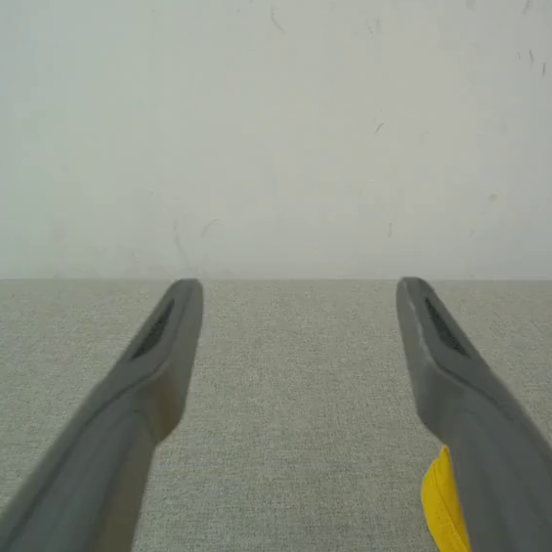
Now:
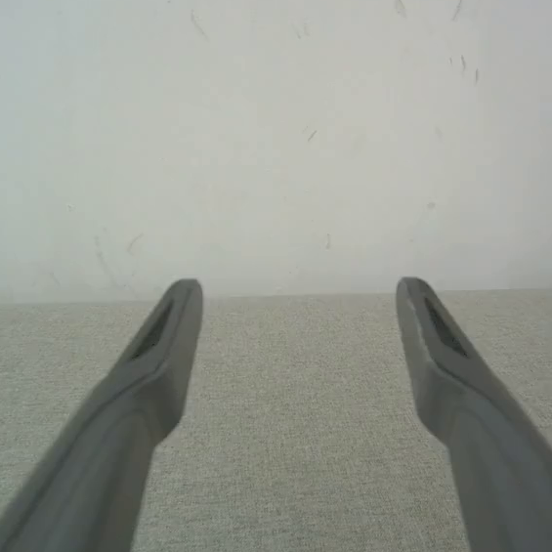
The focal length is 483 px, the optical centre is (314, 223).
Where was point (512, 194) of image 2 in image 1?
out of view
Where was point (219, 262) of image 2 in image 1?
[284, 247]
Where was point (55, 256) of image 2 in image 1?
[135, 237]
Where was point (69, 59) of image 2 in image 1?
[158, 54]
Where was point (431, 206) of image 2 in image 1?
[491, 198]
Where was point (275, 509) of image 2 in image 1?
[366, 459]
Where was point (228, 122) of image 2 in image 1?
[299, 114]
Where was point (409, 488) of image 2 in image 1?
hidden
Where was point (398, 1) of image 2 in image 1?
out of view
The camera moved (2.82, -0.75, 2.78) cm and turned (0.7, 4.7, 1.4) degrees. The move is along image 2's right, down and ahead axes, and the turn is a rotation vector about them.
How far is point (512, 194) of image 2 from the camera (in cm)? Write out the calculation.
Match in image 1: out of view, so can't triangulate
Estimated depth ≈ 60.7 cm
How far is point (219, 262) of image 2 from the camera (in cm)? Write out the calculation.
Match in image 1: (284, 247)
Lens distortion: small
Corrected for the turn = (284, 247) rotated by (-0.7, -4.7, -1.4) degrees = (245, 254)
Disparity in x = 245 - 219 = 26 px
Pixels from centre = 245 - 314 = -69 px
Depth = (focal length · move right - pixels from centre · move ahead) / disparity = (483 · 2.82 - (-69) · 2.78) / 26 = (1362.06 - (-191.82)) / 26 = 1553.88 / 26 = 59.8 cm
